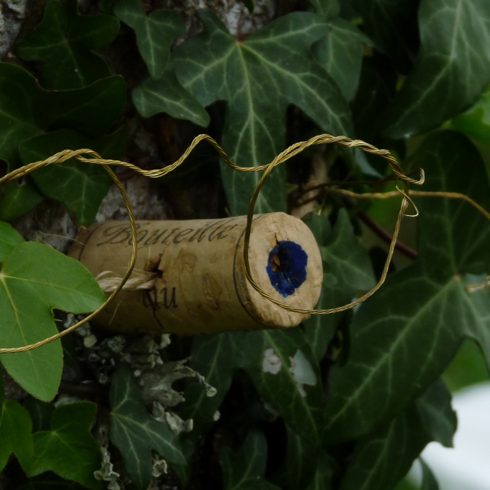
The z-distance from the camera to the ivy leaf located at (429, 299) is twenty-nine centimetres.
